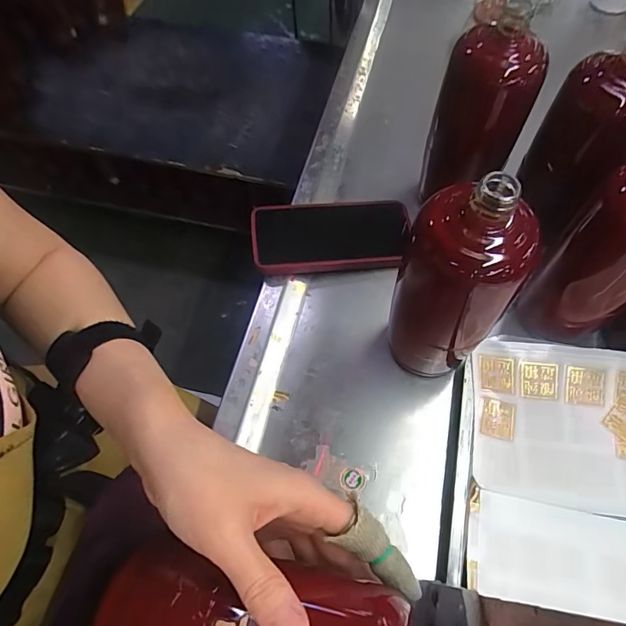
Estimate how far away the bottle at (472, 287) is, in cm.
33.2
